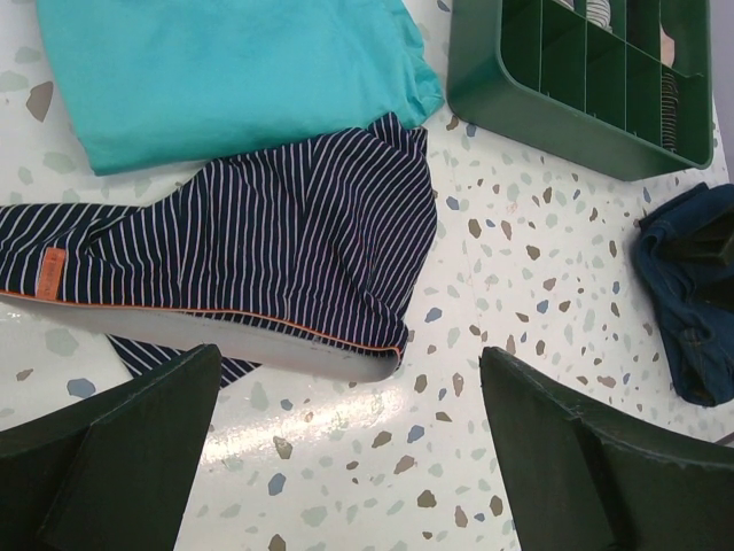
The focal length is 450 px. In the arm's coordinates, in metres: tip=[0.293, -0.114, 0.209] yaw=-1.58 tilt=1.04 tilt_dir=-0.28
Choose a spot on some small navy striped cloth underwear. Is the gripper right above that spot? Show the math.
Small navy striped cloth underwear: at (302, 240)
Spot straight below the gripper: (247, 347)
Gap right in the image: about 0.034 m
Gap up in the image: about 0.079 m
Image right, in the arm's axes = (cos(yaw), sin(yaw)) = (cos(-1.58), sin(-1.58)) = (-0.009, -1.000)
Image up, in the arm's axes = (-sin(yaw), cos(yaw)) = (1.000, -0.009)
Move = gap right * image right + gap up * image up = 0.034 * (-0.009, -1.000) + 0.079 * (1.000, -0.009) = (0.079, -0.035) m
Goal = tip + move = (0.293, -0.114) + (0.079, -0.035) = (0.372, -0.149) m
Distance to move = sqrt(0.079^2 + (-0.035)^2) = 0.086 m
Lined up (within 0.02 m)? 0.086 >= 0.02, so no
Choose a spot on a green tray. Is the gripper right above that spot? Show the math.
Green tray: at (567, 86)
Spot straight below the gripper: (247, 347)
Gap right in the image: about 0.290 m
Gap up in the image: about 0.255 m
Image right, in the arm's axes = (cos(yaw), sin(yaw)) = (cos(-1.58), sin(-1.58)) = (-0.009, -1.000)
Image up, in the arm's axes = (-sin(yaw), cos(yaw)) = (1.000, -0.009)
Move = gap right * image right + gap up * image up = 0.290 * (-0.009, -1.000) + 0.255 * (1.000, -0.009) = (0.252, -0.292) m
Goal = tip + move = (0.293, -0.114) + (0.252, -0.292) = (0.545, -0.406) m
Distance to move = sqrt(0.252^2 + (-0.292)^2) = 0.386 m
Lined up (within 0.02 m)? 0.386 >= 0.02, so no
